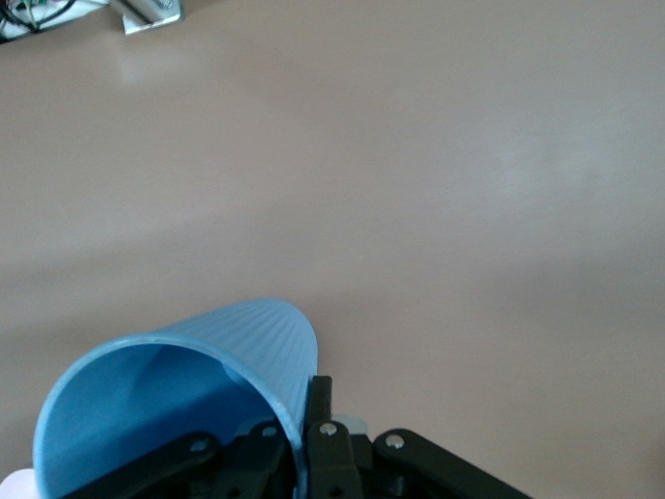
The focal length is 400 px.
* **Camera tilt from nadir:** 9°
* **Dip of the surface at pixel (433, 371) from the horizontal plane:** 0°
